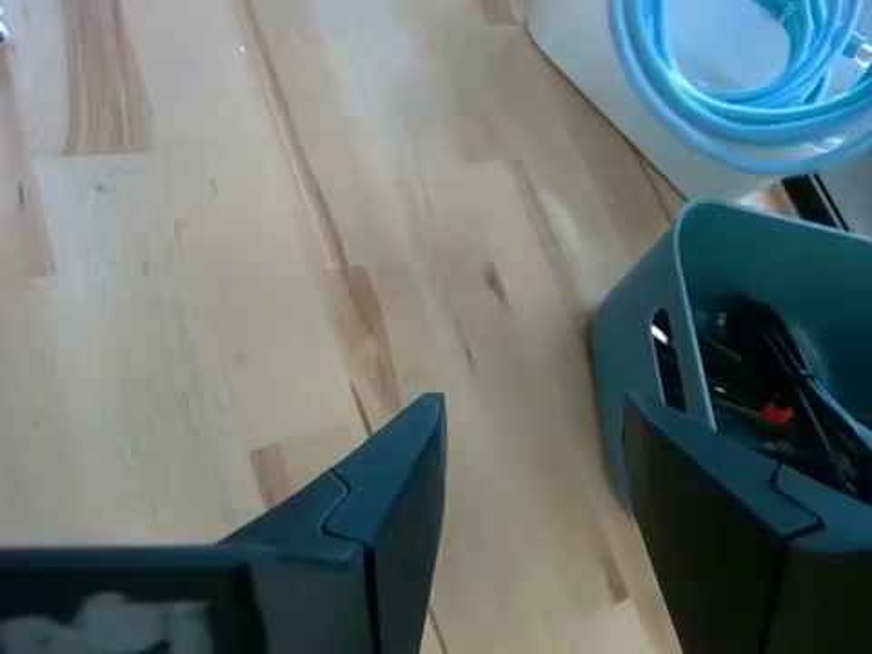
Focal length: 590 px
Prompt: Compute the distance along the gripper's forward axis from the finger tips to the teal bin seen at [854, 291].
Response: 22.9 centimeters

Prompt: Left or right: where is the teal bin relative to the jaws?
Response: right

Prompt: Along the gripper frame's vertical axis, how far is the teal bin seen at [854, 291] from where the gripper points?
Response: 4.5 centimeters down

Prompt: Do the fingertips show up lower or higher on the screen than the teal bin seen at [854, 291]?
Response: lower

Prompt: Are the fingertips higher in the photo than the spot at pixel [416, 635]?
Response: yes

